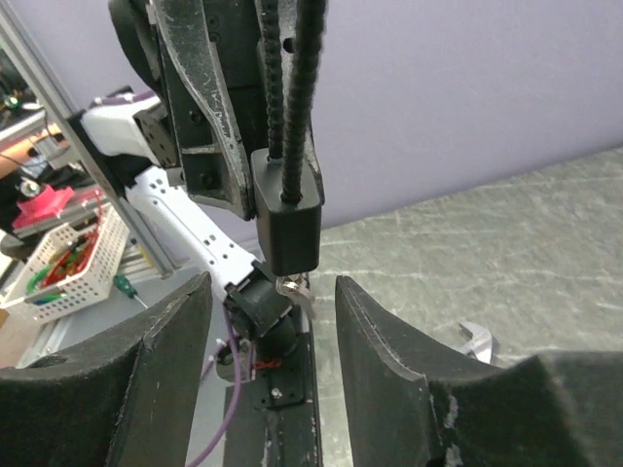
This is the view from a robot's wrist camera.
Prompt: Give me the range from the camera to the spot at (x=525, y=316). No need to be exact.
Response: 555 mm

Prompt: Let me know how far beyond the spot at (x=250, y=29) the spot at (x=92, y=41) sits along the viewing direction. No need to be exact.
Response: 443 mm

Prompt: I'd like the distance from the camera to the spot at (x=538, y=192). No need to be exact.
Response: 736 mm

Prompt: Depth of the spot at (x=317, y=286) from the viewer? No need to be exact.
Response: 713 mm

